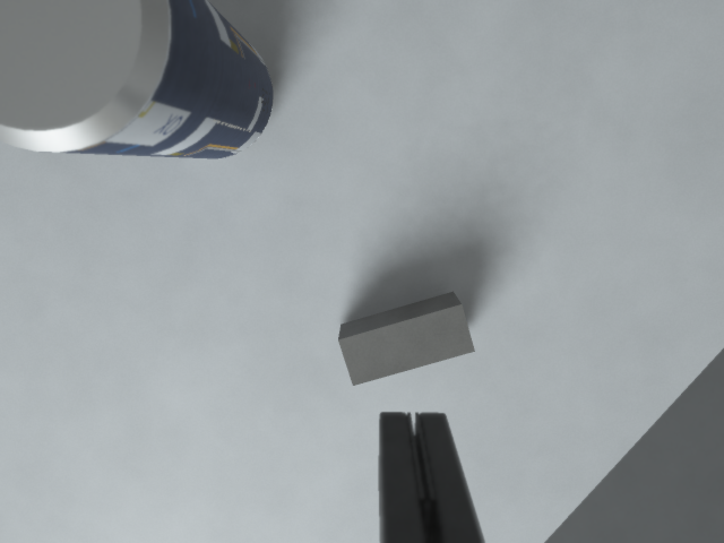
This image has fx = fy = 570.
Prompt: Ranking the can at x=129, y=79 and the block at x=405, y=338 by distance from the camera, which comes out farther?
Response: the block

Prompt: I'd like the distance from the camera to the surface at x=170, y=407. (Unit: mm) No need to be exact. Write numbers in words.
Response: two hundred sixty-eight millimetres

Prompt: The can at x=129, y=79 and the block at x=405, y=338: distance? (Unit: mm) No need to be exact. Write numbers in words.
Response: one hundred fifty-four millimetres

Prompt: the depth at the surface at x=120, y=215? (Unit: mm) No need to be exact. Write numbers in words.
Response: two hundred fifty-two millimetres

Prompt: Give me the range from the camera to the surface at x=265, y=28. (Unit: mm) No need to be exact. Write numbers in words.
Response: two hundred thirty-six millimetres

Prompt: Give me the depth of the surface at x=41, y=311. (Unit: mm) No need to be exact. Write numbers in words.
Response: two hundred sixty millimetres

